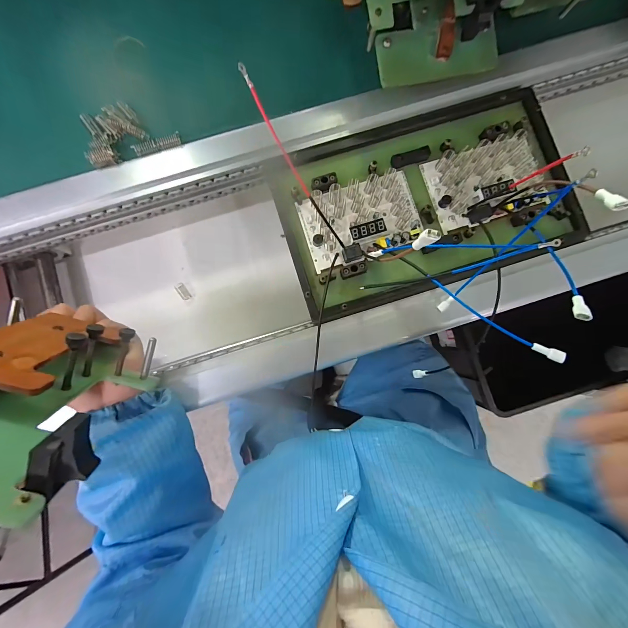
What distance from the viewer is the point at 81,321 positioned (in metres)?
0.274

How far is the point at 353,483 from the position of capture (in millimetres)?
242

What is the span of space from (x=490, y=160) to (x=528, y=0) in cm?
15.9

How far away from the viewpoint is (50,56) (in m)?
0.332

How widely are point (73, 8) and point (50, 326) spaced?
0.364 m

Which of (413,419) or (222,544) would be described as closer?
(222,544)

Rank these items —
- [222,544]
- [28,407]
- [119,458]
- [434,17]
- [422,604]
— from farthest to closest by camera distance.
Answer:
[434,17] > [119,458] > [222,544] > [28,407] > [422,604]

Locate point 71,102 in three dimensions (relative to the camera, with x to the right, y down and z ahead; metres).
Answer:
(-0.280, -0.244, 0.341)

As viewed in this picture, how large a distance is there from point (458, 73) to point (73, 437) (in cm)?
46.5

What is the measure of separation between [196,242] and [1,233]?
0.215 m

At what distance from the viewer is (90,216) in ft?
1.172

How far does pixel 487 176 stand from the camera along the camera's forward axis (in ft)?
1.164

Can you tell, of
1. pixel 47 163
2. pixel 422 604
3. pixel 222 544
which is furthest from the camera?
pixel 47 163

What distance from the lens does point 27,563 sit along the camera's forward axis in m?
1.073

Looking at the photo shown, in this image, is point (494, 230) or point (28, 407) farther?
point (494, 230)

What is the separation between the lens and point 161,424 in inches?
11.27

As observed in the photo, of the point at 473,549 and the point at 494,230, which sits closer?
the point at 473,549

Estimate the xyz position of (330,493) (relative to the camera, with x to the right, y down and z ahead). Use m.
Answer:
(0.013, 0.144, 0.238)

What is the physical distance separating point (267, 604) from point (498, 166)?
18.00 inches

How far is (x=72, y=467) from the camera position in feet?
0.513

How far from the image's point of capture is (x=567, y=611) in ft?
0.541

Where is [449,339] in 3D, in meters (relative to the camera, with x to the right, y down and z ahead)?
(0.437, 0.083, 0.955)

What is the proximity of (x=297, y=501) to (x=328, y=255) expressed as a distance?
24.9cm
